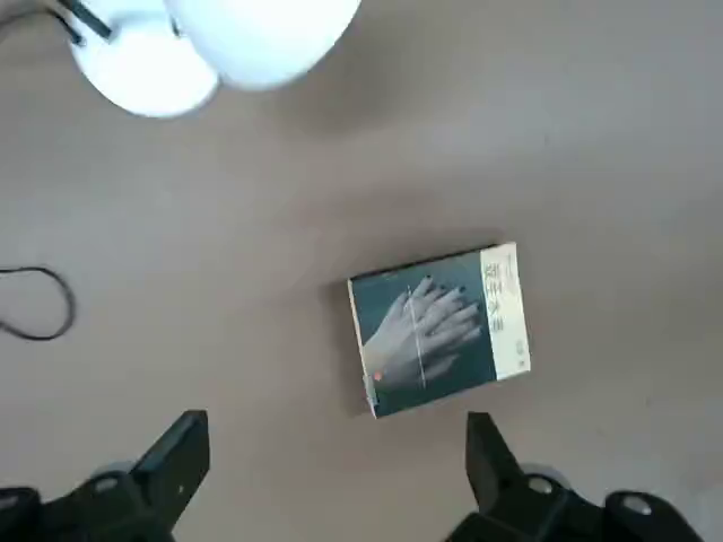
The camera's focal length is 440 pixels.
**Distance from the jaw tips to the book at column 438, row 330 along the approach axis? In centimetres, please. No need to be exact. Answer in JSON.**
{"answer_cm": 35}

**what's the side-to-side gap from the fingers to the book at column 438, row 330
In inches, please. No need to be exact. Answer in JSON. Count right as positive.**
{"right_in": 4}

